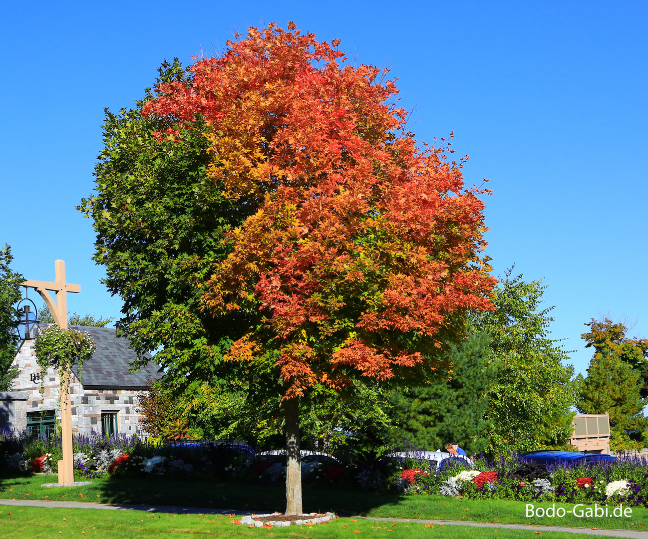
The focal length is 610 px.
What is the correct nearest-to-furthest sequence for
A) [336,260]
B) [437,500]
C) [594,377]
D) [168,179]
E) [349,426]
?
[336,260]
[168,179]
[437,500]
[349,426]
[594,377]

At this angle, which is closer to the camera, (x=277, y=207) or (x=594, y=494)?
(x=277, y=207)

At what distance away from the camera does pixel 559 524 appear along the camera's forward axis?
1352 centimetres

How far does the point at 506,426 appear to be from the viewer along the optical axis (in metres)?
28.6

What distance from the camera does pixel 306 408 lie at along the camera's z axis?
523 inches

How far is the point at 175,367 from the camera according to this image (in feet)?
42.7

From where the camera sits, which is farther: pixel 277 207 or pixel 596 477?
pixel 596 477

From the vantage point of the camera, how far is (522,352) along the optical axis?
30.9 meters

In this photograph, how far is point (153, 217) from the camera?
523 inches

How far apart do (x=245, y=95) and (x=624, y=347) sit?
183 ft

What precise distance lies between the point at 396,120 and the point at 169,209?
5.59 meters

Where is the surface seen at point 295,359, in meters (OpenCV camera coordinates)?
(-0.56, 1.77, 11.95)

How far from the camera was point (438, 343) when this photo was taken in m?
13.1

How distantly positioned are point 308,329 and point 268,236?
82.3 inches

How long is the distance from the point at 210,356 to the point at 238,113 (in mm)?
5169

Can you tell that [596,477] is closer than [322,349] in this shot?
No

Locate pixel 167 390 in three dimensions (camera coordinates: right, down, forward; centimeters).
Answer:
(-375, 291, 1457)

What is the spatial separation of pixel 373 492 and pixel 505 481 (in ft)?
12.7

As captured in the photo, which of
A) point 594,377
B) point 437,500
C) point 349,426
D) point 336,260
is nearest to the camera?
point 336,260

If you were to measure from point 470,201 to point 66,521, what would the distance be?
1173cm

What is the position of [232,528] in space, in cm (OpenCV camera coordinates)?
(-191, 542, 1267)

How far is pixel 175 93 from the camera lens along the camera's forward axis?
1512cm

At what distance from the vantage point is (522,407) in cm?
2861
